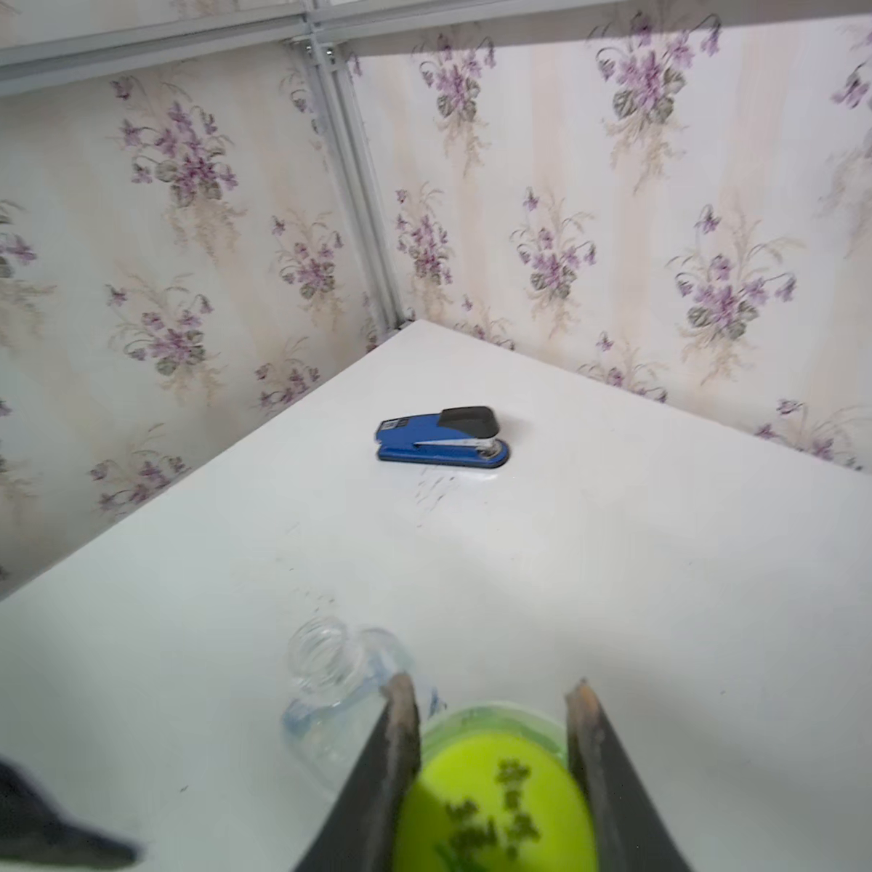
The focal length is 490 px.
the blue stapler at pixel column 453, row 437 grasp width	0.057 meters.
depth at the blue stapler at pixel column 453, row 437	0.535 meters.
